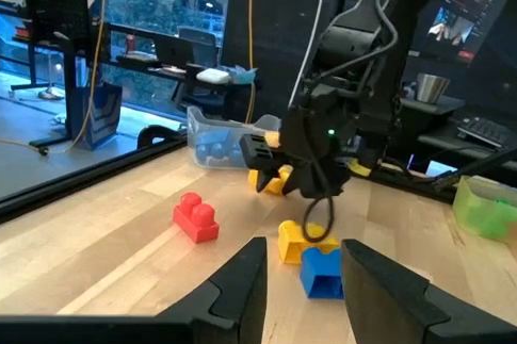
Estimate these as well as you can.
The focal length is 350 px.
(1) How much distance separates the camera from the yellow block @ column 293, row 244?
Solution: 41 cm
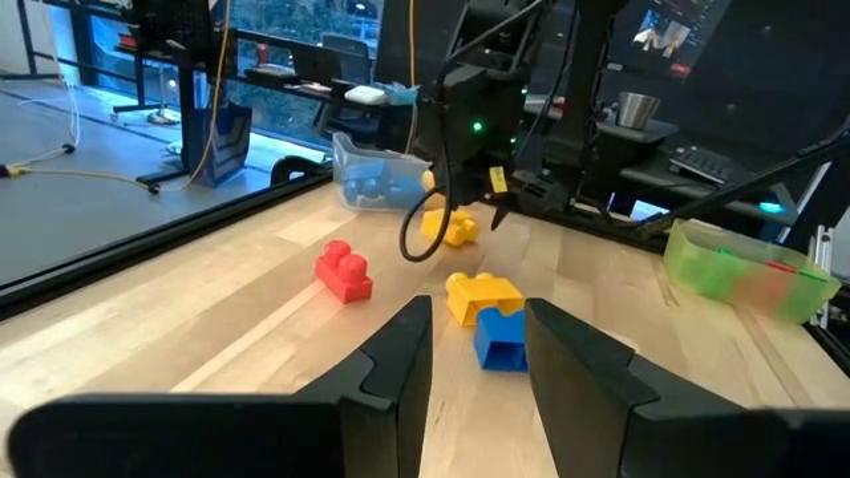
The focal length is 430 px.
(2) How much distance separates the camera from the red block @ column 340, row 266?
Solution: 42 cm
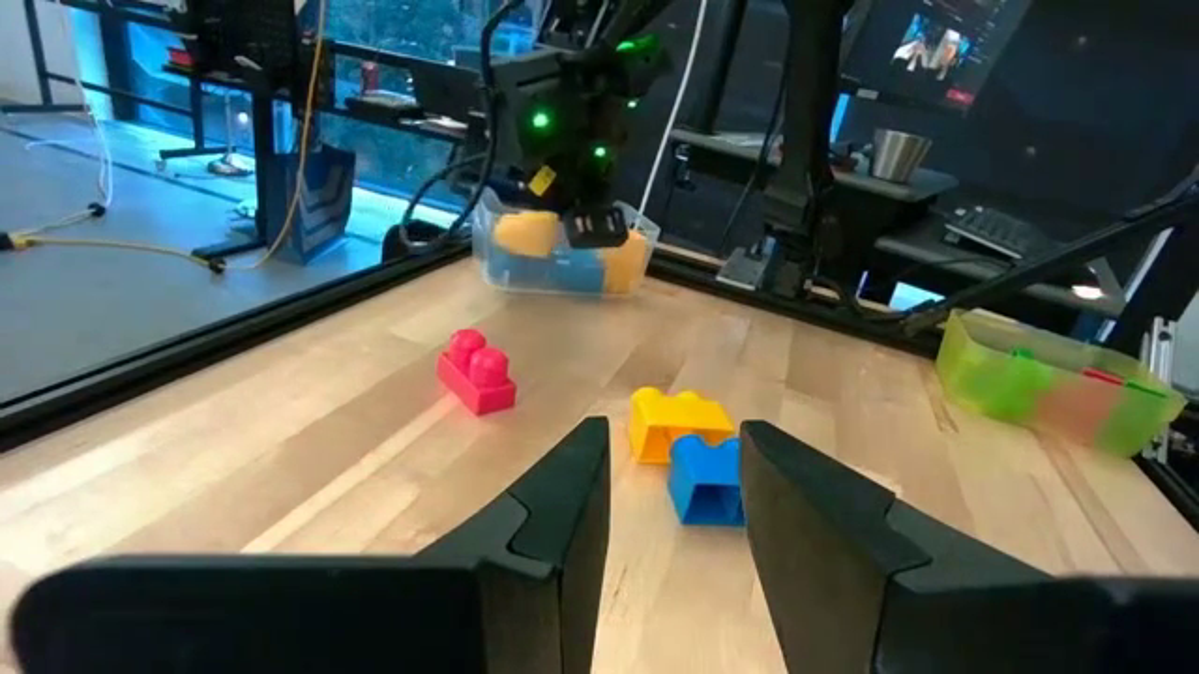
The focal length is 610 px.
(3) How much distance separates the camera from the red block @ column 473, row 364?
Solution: 43 cm
